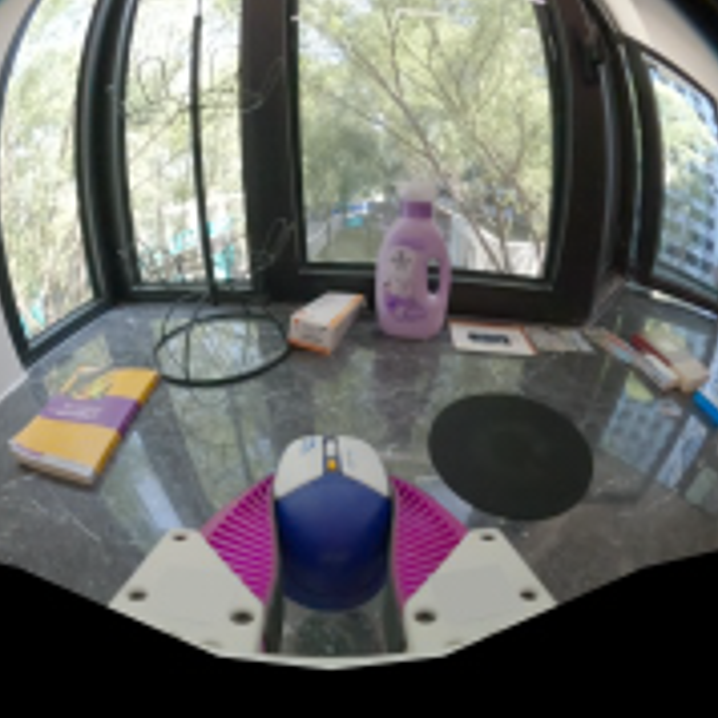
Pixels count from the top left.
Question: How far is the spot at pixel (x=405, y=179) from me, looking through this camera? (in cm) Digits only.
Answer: 63.6

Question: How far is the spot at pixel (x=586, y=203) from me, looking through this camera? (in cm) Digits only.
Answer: 54.6

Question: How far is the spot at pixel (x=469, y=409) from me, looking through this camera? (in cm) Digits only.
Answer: 45.2

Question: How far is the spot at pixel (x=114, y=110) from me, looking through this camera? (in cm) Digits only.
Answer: 53.4

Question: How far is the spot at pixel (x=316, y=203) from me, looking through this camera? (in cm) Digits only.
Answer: 67.7

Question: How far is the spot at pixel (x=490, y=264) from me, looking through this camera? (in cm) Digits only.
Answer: 70.6

